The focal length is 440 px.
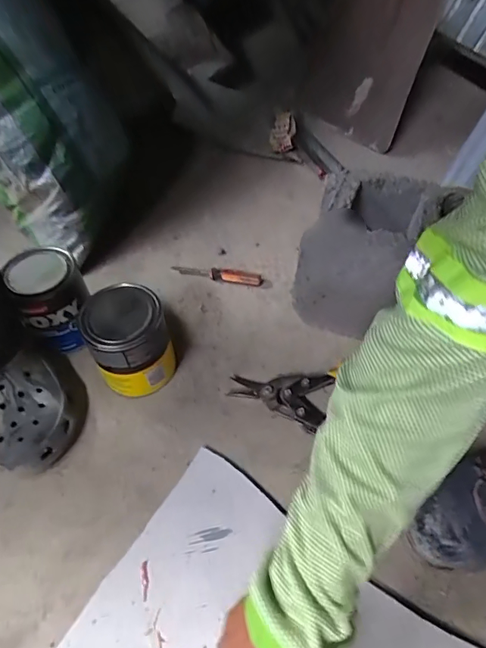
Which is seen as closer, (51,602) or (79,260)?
(51,602)

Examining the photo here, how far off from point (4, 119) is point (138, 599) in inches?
26.50

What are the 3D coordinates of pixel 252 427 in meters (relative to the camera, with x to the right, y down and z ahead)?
(0.013, 0.137, 0.585)

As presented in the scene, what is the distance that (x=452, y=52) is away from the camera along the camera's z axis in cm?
100.4

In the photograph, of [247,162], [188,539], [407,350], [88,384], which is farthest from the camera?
[247,162]

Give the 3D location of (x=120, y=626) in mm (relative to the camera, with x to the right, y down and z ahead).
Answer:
(-125, 309, 451)

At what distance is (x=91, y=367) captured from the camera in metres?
0.649

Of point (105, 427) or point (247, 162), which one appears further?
point (247, 162)

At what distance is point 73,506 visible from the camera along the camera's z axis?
0.533 metres

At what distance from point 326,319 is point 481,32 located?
0.839 m

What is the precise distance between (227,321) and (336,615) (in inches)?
17.56

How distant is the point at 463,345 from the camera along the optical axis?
0.921ft

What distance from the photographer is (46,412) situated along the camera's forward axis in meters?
0.567

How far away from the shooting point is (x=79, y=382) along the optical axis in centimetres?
63.4

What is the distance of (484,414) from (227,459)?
32.2 cm

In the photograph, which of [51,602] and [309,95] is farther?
[309,95]

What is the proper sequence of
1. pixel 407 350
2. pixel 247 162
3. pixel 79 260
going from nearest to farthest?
pixel 407 350 → pixel 79 260 → pixel 247 162

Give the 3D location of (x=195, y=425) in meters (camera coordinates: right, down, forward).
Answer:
(-0.064, 0.136, 0.593)

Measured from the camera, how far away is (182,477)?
0.542 metres

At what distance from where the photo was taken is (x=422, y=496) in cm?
33.1

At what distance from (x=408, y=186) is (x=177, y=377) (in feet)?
1.334

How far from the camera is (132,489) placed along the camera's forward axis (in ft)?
1.783

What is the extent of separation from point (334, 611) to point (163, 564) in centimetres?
23.6
